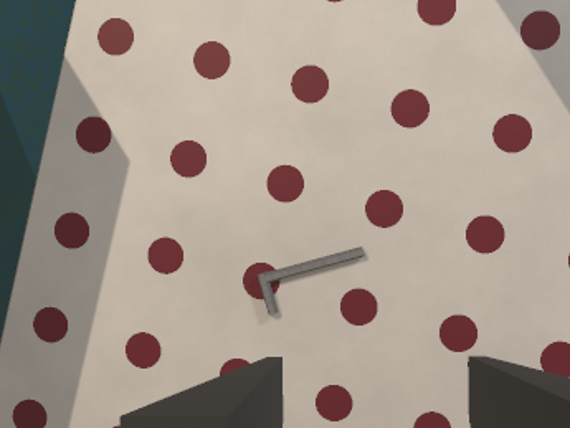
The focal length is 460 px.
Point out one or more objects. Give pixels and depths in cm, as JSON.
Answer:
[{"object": "hex key", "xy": [301, 270], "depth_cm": 22.8}]

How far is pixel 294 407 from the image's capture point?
0.239 metres

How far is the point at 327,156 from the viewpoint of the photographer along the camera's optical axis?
22.6 cm

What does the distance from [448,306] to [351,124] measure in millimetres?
101

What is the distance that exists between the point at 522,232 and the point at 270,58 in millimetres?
149

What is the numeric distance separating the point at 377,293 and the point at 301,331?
0.043 m

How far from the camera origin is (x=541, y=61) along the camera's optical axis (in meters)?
0.207

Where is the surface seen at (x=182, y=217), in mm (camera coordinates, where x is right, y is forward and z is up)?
(-51, 239, -1)

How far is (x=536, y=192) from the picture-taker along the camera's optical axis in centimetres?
21.2

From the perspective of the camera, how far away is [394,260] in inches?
8.87

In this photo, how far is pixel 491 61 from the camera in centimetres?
21.0

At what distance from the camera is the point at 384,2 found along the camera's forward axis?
0.216 m

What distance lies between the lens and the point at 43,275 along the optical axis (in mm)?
253

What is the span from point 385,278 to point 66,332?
0.544 ft

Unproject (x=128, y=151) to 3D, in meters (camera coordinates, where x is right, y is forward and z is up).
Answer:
(-0.078, 0.240, 0.032)
